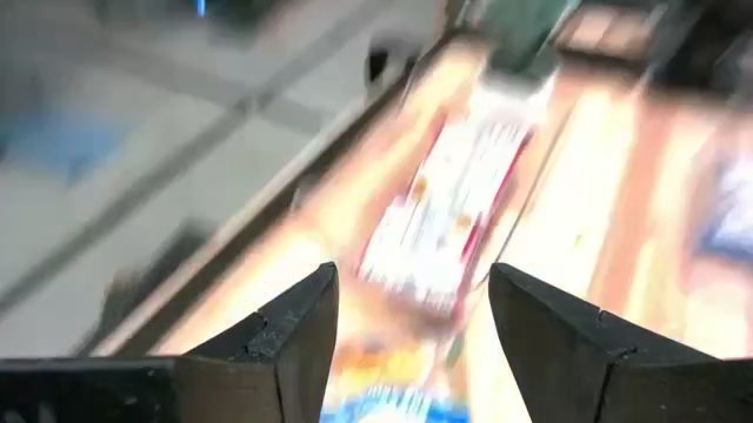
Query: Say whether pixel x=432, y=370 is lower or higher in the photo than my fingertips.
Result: lower
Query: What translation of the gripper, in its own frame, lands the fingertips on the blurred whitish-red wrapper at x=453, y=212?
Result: right by 73 millimetres / down by 91 millimetres / forward by 316 millimetres
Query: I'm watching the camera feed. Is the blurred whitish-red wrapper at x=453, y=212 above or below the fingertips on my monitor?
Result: above
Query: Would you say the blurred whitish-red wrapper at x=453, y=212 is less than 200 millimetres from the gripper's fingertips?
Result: no
